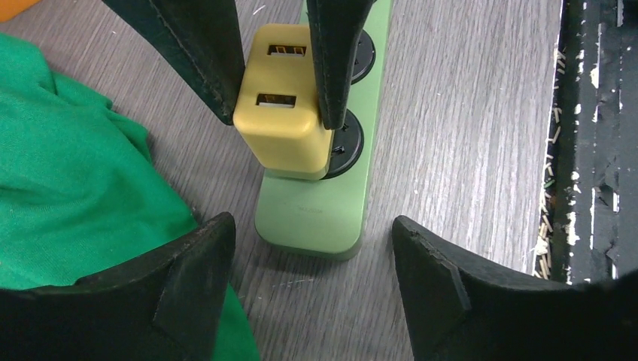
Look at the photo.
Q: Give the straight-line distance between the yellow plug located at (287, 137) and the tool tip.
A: My estimate: 2.4 in.
